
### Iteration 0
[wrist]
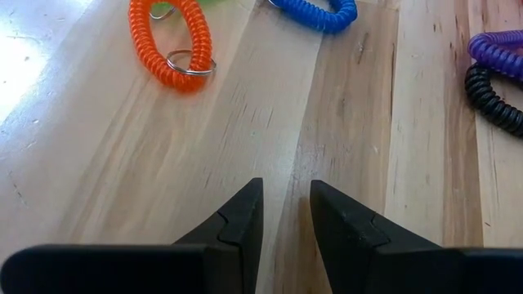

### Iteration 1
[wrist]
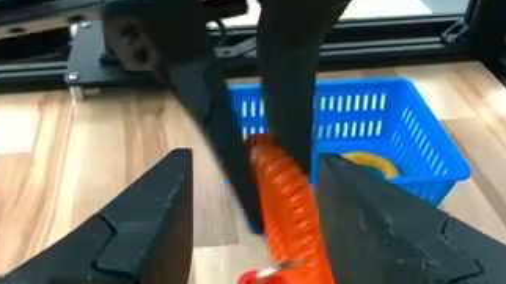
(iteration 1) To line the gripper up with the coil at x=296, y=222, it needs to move 14 mm to the right.
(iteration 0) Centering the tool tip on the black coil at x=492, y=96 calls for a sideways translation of 107 mm to the right.
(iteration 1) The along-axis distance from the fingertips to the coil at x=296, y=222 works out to 23 mm.
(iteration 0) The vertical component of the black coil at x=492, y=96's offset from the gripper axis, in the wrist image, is 35 mm up.
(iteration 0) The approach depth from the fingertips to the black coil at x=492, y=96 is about 39 mm.
